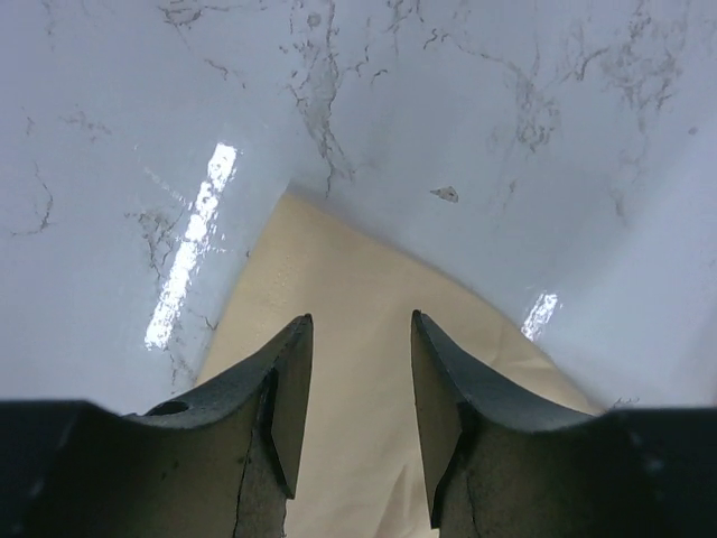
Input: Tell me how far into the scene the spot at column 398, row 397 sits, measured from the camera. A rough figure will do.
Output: Approximately 8 in.
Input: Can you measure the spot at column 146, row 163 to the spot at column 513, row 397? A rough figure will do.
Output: roughly 6 in
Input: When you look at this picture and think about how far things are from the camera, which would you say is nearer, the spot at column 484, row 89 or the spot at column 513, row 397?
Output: Pretty sure it's the spot at column 513, row 397.
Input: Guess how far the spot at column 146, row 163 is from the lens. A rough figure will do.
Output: Close to 6 in.
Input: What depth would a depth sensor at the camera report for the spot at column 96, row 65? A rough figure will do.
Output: That's 6 in.
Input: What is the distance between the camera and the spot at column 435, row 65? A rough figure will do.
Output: 6 in or so.
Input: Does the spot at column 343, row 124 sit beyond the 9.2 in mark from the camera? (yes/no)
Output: no
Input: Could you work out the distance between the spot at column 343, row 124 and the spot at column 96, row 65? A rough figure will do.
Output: The distance is about 3 in.
